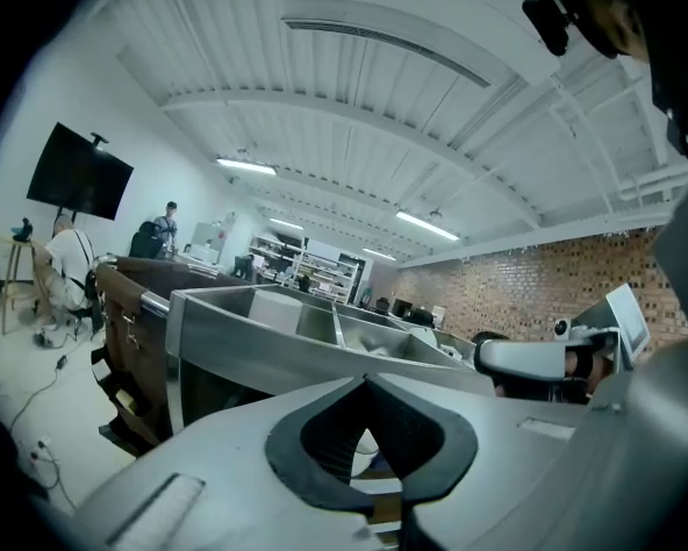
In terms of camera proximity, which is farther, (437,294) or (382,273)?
(382,273)

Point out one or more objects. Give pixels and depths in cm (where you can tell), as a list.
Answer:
- brick wall [540,283]
- white ribbed ceiling [388,122]: 139.3 cm

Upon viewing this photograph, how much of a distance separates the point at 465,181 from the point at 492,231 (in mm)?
1292

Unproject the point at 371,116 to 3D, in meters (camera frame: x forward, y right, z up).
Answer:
(1.386, 0.245, 1.583)

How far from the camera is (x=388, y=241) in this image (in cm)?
394.9

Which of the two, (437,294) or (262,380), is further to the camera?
(437,294)

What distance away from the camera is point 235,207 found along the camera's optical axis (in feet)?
12.802

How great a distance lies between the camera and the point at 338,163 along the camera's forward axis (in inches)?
94.38

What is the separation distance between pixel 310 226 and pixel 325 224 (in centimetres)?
38.2

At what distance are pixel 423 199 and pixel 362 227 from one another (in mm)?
1714

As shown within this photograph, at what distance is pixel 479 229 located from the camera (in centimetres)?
257.2

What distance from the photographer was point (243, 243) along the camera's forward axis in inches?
171.68

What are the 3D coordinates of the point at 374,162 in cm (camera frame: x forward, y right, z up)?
(213.1, 40.0, 155.0)

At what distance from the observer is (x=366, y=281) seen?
158.25 inches

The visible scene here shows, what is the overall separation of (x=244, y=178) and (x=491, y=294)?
5.418 m

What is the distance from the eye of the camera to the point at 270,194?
402.2 centimetres

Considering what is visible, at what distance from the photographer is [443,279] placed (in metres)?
3.347

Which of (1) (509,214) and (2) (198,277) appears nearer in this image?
(2) (198,277)
